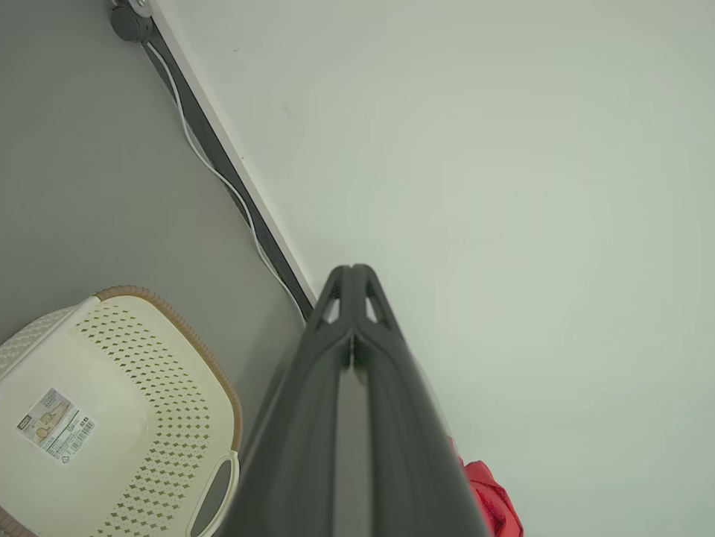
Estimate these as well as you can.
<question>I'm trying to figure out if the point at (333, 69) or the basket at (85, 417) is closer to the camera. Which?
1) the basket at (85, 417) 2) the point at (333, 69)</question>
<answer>1</answer>
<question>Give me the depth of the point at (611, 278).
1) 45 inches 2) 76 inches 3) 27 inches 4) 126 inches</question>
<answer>3</answer>
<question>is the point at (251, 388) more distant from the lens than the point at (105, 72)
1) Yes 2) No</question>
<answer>1</answer>
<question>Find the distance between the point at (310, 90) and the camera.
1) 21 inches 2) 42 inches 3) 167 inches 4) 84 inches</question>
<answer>1</answer>
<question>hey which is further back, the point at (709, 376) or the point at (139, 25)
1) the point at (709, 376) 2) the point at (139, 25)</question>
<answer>1</answer>
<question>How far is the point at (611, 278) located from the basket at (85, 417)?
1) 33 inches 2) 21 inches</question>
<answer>1</answer>
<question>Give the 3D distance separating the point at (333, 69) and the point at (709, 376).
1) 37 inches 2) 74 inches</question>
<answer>1</answer>
